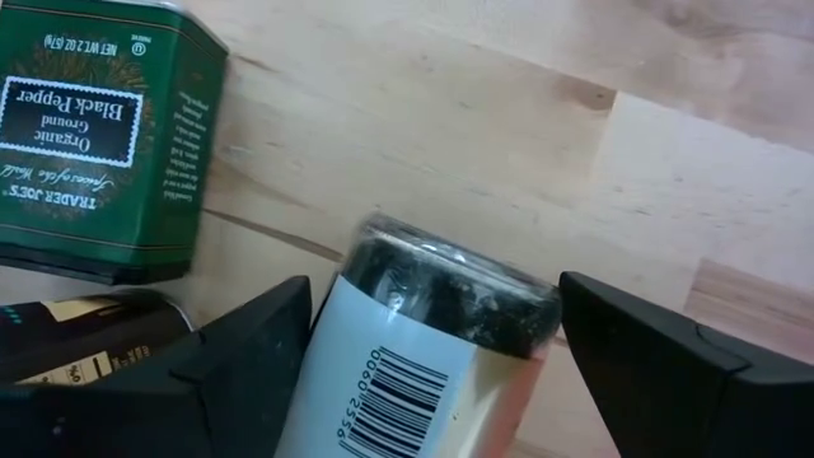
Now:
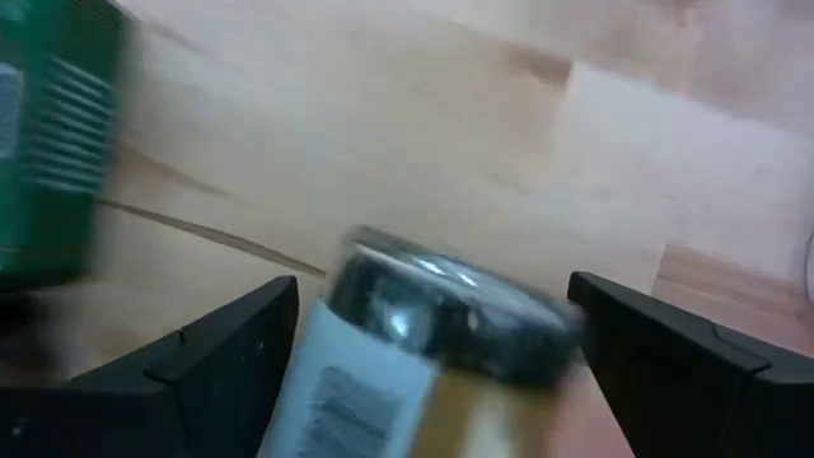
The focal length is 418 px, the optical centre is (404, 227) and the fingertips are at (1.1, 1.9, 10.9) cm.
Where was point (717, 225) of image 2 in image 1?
[751, 243]
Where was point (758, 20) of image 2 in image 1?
[797, 54]
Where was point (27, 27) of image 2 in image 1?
[147, 58]
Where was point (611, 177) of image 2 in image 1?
[649, 195]
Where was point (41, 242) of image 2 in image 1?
[160, 241]
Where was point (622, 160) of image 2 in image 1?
[660, 180]
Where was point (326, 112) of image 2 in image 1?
[388, 131]
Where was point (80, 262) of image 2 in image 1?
[188, 259]
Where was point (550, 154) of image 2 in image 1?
[591, 173]
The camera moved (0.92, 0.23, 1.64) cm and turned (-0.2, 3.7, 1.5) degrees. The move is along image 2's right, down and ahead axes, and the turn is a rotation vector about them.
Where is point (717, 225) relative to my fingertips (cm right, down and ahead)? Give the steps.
In image 1: (751, 243)
Lens distortion: small
With the camera's turn undone = (751, 243) rotated by (0.2, -3.7, -1.5) degrees = (708, 232)
Shift in x = 708 - 717 = -9 px, too small to triangulate
Estimated depth ≈ 12.3 cm
Right of the camera ≈ 9.4 cm
Down from the camera ≈ -0.1 cm
From the fingertips = (right, down, depth) - fingertips = (9.4, -0.1, 12.3) - (1.1, 1.9, 10.9) = (8.3, -2.0, 1.4) cm
Between the fingers? no
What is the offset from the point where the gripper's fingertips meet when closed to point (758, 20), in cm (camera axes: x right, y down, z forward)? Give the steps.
In image 1: (797, 54)
Lens distortion: small
With the camera's turn undone = (797, 54) rotated by (0.2, -3.7, -1.5) degrees = (745, 53)
Shift in y = 53 - 20 = 33 px
Pixels from centre = 53 - 227 = -174 px
Depth = (focal length * move down - pixels from centre * move ahead) / shift = (418 * 0.23 - (-174) * 1.64) / 33 = (96.14 - (-285.36)) / 33 = 381.5 / 33 = 11.6 cm
Right of the camera ≈ 10.0 cm
Down from the camera ≈ -5.9 cm
From the fingertips = (right, down, depth) - fingertips = (10.0, -5.9, 11.6) - (1.1, 1.9, 10.9) = (8.9, -7.8, 0.7) cm
Between the fingers? no
